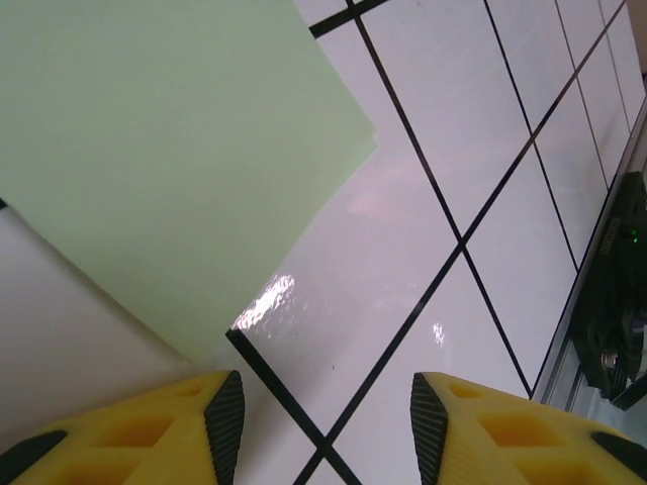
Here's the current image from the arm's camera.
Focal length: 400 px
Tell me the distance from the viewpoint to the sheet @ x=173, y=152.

94 mm

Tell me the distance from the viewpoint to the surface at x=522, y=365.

203 mm

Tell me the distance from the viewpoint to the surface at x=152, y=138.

91 mm

